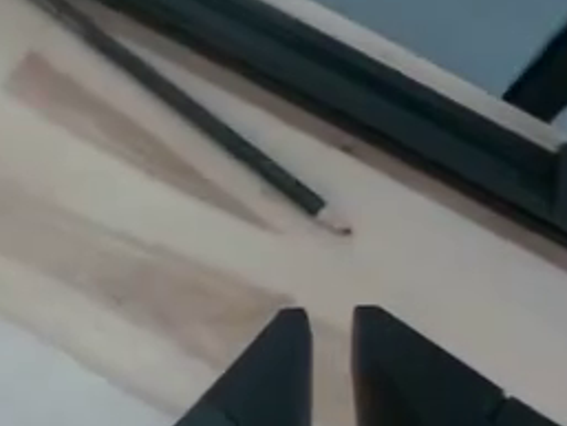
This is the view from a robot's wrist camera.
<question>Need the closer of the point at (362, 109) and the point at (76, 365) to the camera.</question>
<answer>the point at (76, 365)</answer>
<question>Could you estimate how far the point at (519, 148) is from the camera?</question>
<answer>10.0 inches</answer>
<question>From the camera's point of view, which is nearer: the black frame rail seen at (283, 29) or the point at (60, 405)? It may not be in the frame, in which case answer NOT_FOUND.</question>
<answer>the point at (60, 405)</answer>
